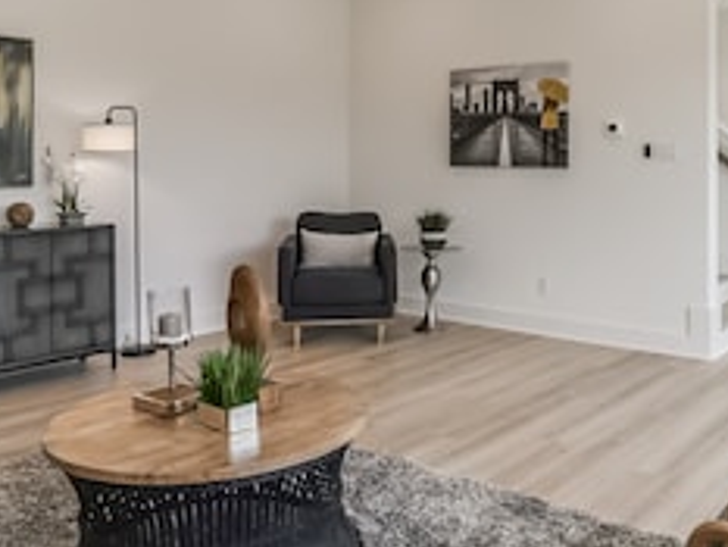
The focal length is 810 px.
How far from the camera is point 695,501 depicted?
3.07m

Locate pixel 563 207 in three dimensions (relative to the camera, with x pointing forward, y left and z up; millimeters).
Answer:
(5610, -1444, 483)

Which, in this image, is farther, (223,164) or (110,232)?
(223,164)

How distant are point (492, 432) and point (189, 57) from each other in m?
3.48

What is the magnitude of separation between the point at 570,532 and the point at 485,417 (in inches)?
50.2

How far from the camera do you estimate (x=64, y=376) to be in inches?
204

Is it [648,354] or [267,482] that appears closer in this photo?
[267,482]

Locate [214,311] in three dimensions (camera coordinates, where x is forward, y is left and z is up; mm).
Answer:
(6213, 1020, -213)

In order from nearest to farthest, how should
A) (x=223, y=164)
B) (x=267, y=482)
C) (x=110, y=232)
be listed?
(x=267, y=482) < (x=110, y=232) < (x=223, y=164)

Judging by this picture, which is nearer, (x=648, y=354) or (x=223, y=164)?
(x=648, y=354)

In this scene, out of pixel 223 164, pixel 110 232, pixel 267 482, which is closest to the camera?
pixel 267 482

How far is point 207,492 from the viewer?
2460 mm

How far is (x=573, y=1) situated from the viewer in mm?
5312

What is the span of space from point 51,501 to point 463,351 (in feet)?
8.97

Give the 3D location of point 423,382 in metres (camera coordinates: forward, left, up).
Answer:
(4.74, -0.38, -0.58)

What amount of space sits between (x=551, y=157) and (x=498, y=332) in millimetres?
1314

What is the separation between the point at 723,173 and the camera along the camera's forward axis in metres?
6.09

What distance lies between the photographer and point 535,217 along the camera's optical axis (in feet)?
18.9

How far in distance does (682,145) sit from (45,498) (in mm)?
3876

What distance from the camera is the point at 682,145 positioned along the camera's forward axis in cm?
490

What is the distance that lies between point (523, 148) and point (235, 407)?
3.74 meters

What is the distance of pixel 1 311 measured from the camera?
476 centimetres

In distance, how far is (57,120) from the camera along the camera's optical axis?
5.25 metres
